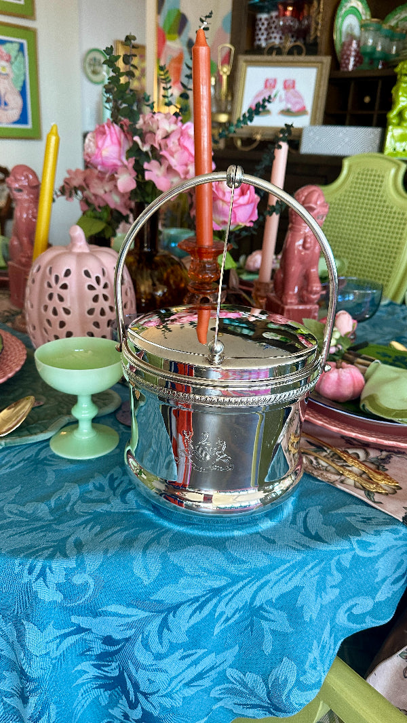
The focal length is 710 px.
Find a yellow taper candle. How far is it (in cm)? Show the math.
Position in the image: (45, 192)
Edge pixels: (35, 257), (54, 122)
Size in pixels = sqrt((54 - 35)^2 + (257 - 122)^2) = 136 px
Actual size: about 19.6 cm
Distance from the camera = focal length * actual size / size in pixels = 710 * 19.6 / 136 = 102.3 cm
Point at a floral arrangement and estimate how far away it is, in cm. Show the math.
Position in the image: (143, 156)
Edge pixels: (94, 130), (256, 218)
Size in pixels = sqrt((256 - 94)^2 + (218 - 130)^2) = 184 px
Actual size: about 24.0 cm
Distance from the camera = focal length * actual size / size in pixels = 710 * 24.0 / 184 = 92.6 cm
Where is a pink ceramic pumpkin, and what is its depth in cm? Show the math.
Position in the image: (74, 291)
Edge pixels: (30, 337), (114, 251)
Size in pixels = sqrt((114 - 30)^2 + (337 - 251)^2) = 120 px
Actual size: about 15.3 cm
Distance from the camera = focal length * actual size / size in pixels = 710 * 15.3 / 120 = 90.5 cm
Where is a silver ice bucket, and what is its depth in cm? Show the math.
Position in the image: (220, 395)
Edge pixels: (209, 510), (243, 178)
Size in pixels = sqrt((243 - 209)^2 + (510 - 178)^2) = 334 px
Actual size: about 30.7 cm
Distance from the camera = focal length * actual size / size in pixels = 710 * 30.7 / 334 = 65.3 cm
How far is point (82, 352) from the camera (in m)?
0.810
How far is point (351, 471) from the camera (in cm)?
75.4
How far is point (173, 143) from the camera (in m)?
0.882
